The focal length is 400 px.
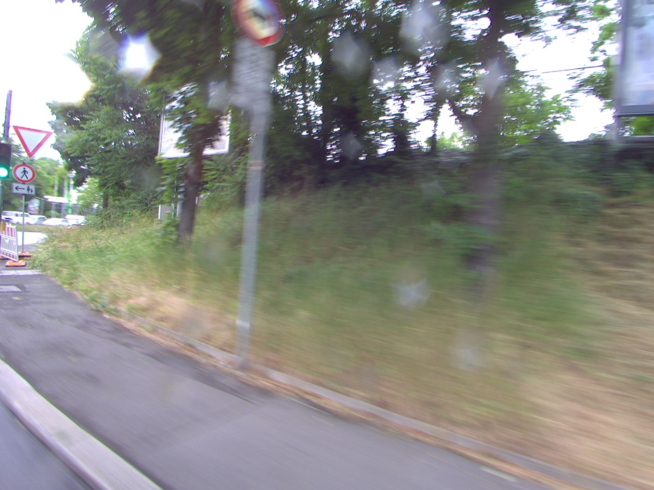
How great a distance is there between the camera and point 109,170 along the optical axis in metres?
19.0

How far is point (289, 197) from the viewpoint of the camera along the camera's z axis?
38.6 feet

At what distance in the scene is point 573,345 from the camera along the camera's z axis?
12.8 ft

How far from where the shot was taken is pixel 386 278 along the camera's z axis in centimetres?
512

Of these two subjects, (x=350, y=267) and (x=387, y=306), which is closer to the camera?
(x=387, y=306)

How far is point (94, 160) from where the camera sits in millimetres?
21820

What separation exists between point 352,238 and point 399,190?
210cm

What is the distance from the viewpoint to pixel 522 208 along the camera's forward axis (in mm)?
7280

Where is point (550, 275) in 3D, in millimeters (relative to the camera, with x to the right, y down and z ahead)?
(2652, 351, 4722)

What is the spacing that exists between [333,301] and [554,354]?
2.82m

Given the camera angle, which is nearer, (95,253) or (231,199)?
(95,253)

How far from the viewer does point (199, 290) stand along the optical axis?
20.4 feet

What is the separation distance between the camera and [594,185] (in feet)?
27.1

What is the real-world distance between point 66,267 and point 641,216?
1156 cm

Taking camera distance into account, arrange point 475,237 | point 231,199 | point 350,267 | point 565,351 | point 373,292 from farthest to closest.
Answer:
point 231,199
point 350,267
point 373,292
point 475,237
point 565,351

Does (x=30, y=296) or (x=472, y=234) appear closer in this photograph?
(x=472, y=234)

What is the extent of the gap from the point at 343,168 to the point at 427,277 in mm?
7124

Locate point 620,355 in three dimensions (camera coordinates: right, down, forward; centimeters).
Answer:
(297, 108, 399)

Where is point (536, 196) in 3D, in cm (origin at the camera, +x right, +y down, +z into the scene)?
(405, -91, 773)

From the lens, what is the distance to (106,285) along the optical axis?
767cm

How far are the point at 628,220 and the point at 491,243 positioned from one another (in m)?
3.95

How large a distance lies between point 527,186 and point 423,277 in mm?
3026

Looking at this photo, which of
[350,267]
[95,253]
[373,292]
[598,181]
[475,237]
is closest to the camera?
[475,237]
